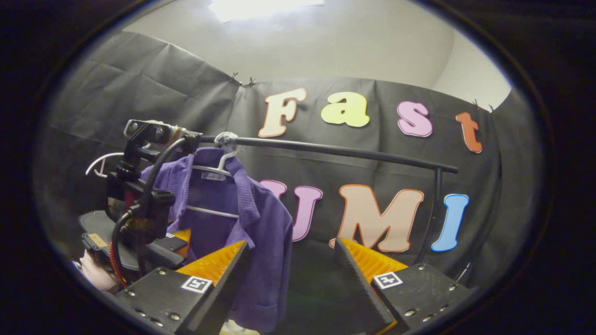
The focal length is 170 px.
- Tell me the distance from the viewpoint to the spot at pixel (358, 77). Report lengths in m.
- Around 0.822m.
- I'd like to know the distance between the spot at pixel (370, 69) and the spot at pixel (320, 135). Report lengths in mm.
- Around 663mm.
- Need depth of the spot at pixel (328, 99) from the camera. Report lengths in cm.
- It's 81.1cm away.
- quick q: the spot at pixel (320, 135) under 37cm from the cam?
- No
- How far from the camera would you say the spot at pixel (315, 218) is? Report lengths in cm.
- Its depth is about 63.2cm.
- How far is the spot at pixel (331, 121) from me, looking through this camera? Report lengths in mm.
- The spot at pixel (331, 121) sits about 761mm away.
